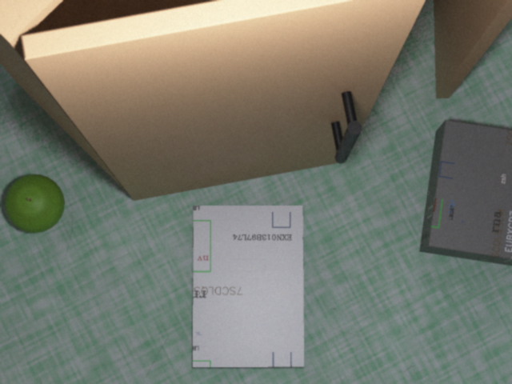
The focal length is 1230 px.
The spot at (194, 245) or the spot at (194, 160), farther from camera?
spot at (194, 245)

Is the spot at (130, 72) in excess of 0.4 meters from the lens? (yes/no)
Yes.

how about the book at pixel (248, 286), is it farther than 2 meters from the camera
(yes/no)
No.

how far away is the book at pixel (248, 286) from the spot at (448, 178)
I need it in m. Digits only.
0.24

Quick one: depth of the spot at (147, 228), in m? Digits only.
1.32

